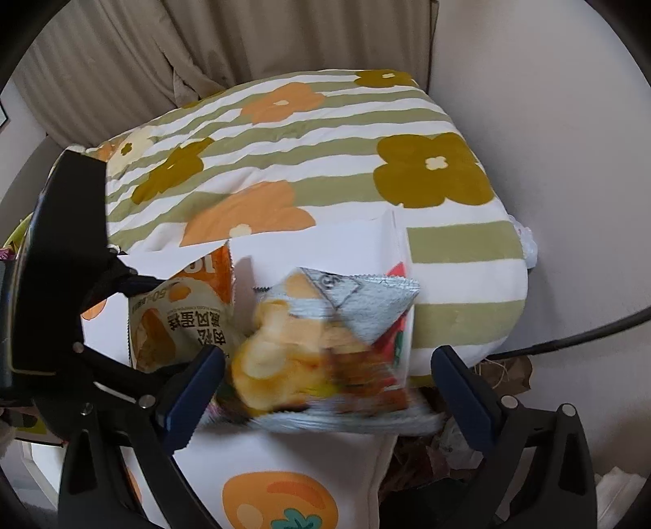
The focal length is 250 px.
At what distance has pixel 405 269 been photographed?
165 mm

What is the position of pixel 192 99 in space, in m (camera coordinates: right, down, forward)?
(-0.647, -0.856, 0.846)

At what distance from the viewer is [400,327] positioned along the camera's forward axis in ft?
0.463

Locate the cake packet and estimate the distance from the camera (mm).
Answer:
(171, 326), 129 mm

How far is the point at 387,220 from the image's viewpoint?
0.195 m

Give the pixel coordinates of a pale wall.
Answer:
[549, 122]

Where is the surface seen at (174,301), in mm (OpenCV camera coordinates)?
(-93, 15, 133)

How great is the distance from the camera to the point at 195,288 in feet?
0.463

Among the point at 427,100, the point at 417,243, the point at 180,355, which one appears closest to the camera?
the point at 180,355

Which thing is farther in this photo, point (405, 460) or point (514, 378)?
point (514, 378)

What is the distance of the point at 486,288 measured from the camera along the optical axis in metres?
0.346

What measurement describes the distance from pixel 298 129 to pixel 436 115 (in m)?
0.396

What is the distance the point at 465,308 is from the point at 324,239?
0.275m

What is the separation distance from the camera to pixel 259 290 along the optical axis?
0.189 metres

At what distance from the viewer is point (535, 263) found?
46.5 cm

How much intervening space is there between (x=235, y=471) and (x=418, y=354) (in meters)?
0.308

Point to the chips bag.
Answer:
(358, 301)

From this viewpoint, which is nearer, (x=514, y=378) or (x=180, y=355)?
(x=180, y=355)

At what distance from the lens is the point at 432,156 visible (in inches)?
18.50

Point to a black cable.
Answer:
(570,338)

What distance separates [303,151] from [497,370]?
0.727 m
